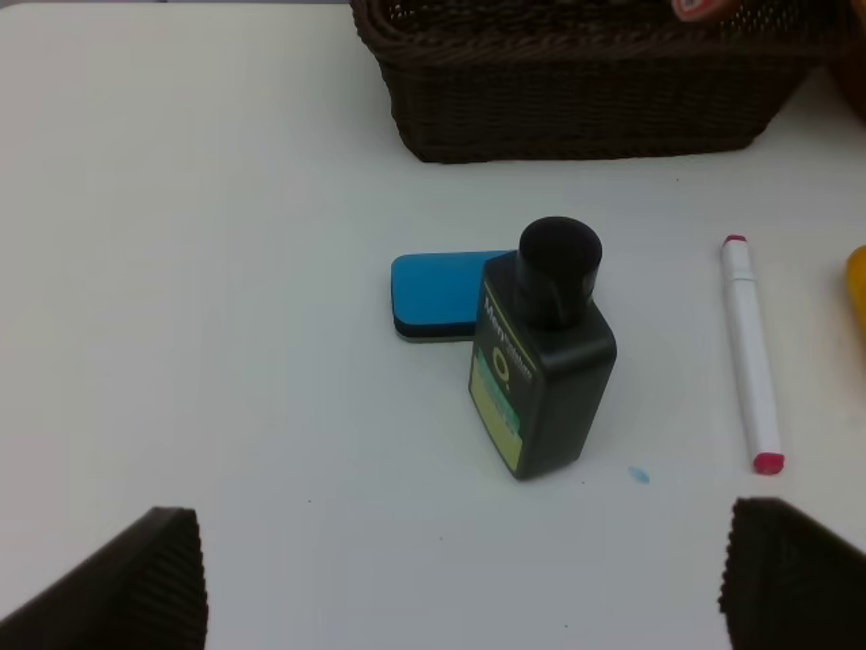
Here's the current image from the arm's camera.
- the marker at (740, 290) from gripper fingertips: 0.381 metres
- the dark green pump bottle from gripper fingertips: 0.206 metres
